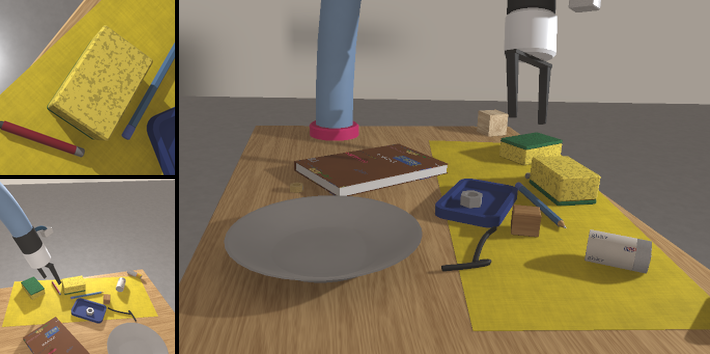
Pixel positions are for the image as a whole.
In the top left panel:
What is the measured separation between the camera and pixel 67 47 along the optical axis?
10.31 inches

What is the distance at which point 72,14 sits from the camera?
272mm

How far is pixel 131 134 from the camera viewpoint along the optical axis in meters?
0.257

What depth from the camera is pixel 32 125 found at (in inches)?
9.34

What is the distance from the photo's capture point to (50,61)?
0.832 ft

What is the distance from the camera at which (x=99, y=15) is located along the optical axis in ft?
0.917

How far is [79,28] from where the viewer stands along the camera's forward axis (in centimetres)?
27.0

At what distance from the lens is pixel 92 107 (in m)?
0.215
